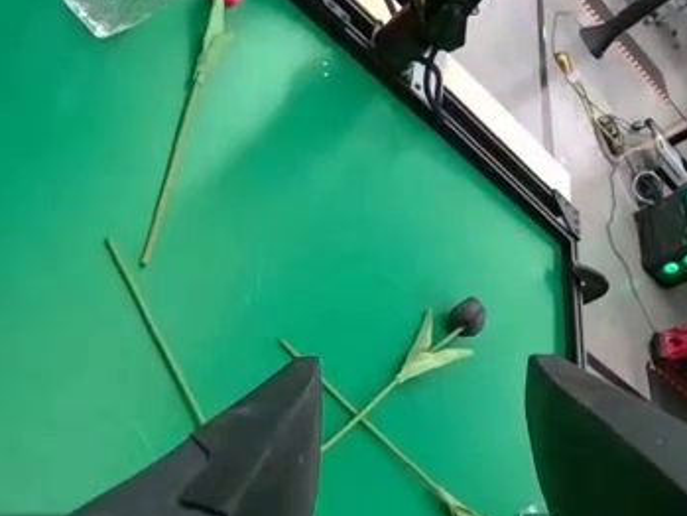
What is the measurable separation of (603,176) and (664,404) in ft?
4.975

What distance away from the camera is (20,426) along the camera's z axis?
348 millimetres

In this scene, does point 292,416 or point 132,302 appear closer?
point 292,416

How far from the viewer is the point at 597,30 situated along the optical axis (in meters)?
4.851

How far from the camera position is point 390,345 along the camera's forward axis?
0.571 meters

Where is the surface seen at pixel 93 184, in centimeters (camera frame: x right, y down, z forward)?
(-17.1, -5.0, 44.5)

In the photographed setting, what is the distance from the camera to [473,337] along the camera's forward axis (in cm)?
66.1

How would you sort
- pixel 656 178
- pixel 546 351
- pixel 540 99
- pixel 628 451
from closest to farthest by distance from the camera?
pixel 628 451 < pixel 546 351 < pixel 540 99 < pixel 656 178

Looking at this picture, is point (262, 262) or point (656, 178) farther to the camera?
point (656, 178)

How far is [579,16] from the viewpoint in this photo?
16.652ft

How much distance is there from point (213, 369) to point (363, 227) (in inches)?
9.28

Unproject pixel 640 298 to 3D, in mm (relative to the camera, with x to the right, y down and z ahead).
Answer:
(1722, 235, 3584)

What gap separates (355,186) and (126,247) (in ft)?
0.864

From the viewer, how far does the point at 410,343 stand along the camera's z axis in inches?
23.19

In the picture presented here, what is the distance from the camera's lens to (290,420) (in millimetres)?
78

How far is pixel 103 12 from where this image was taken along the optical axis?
48.1 centimetres

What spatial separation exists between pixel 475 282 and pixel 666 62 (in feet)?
17.286

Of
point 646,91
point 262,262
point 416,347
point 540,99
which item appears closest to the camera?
point 262,262

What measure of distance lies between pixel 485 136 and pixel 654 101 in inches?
191.44

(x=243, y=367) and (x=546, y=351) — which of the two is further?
(x=546, y=351)

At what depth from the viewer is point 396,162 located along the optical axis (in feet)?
2.321

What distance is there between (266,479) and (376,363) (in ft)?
1.606

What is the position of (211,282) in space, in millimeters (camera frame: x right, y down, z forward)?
(-97, 19, 474)
